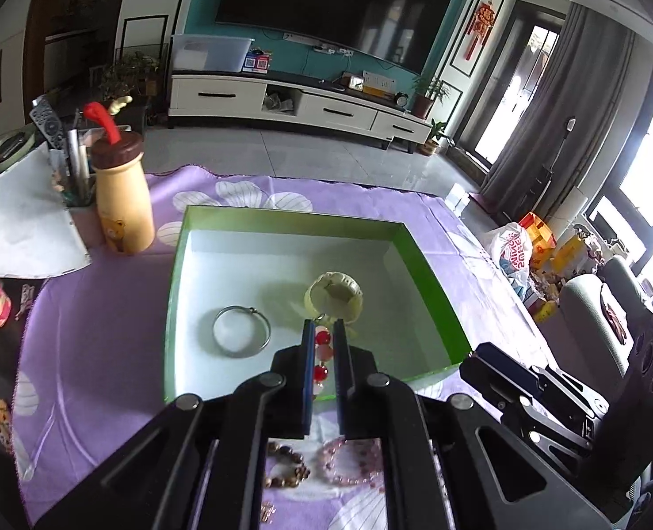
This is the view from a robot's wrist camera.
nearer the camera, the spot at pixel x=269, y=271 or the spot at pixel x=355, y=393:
The spot at pixel x=355, y=393.
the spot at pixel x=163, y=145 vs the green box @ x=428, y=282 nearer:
The green box @ x=428, y=282.
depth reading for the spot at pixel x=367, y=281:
363 millimetres.
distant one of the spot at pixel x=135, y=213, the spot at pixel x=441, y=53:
The spot at pixel x=441, y=53.
